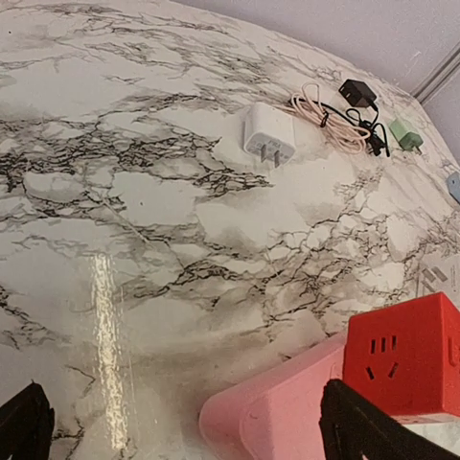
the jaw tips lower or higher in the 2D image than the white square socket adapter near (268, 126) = lower
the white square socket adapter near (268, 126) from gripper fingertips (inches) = 8.6
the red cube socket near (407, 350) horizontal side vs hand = right
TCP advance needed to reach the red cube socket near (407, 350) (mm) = 26
